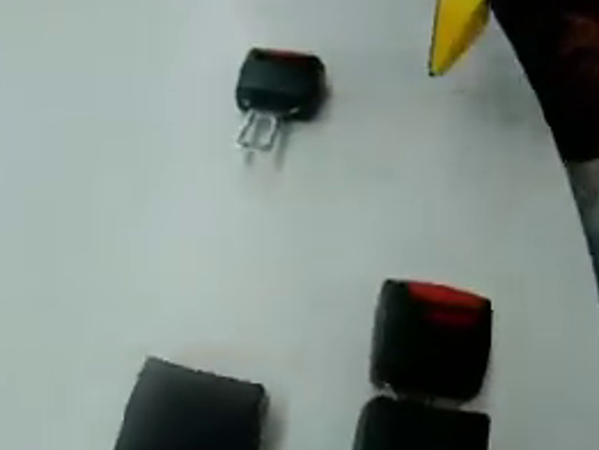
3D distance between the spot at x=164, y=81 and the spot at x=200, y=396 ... 22.9 centimetres.
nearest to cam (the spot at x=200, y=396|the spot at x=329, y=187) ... The spot at x=200, y=396.
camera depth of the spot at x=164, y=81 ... 31.8 centimetres.
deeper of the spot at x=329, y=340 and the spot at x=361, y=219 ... The spot at x=361, y=219.
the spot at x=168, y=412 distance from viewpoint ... 16.2 centimetres.
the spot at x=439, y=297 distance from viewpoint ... 19.2 centimetres.
